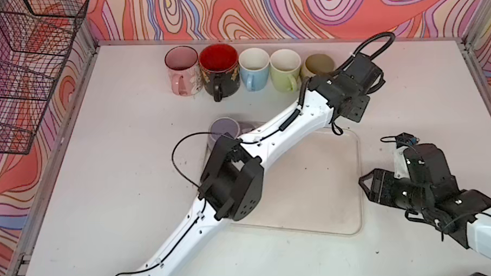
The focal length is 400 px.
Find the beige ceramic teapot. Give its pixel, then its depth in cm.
(311, 64), 109.2 cm
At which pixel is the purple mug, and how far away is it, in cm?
(223, 125), 94.0 cm
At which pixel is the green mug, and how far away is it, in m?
(285, 70), 1.028 m
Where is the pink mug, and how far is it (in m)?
(181, 63), 1.064 m
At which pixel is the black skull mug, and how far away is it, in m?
(220, 69), 1.020 m
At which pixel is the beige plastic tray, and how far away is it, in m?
(314, 186), 0.917 m
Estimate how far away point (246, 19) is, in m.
1.216
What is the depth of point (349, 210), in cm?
89.2
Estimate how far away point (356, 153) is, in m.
0.976
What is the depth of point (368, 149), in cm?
99.3
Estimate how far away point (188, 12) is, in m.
1.186
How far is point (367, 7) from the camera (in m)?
1.184
